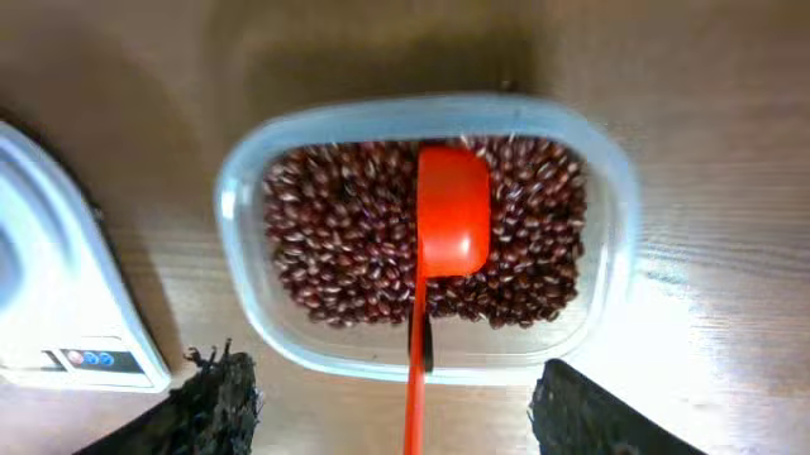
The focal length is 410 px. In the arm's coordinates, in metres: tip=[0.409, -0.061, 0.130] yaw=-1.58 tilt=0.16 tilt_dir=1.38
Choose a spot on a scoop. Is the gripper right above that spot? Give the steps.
Scoop: pixel (452, 228)
Spot straight below the gripper: (432, 238)
Error right in the picture: about 0.008 m
Error up in the picture: about 0.005 m
Picture right, in the arm's axes = (cos(yaw), sin(yaw)) = (cos(-1.58), sin(-1.58)) = (-0.009, -1.000)
Picture up, in the arm's axes = (-sin(yaw), cos(yaw)) = (1.000, -0.009)
Move = error right * picture right + error up * picture up = 0.008 * (-0.009, -1.000) + 0.005 * (1.000, -0.009) = (0.005, -0.008) m
New position = tip + move = (0.409, -0.061) + (0.005, -0.008) = (0.414, -0.069) m
Distance to move = sqrt(0.005^2 + (-0.008)^2) = 0.009 m
Lined up (within 0.02 m)? 0.009 < 0.02, so yes
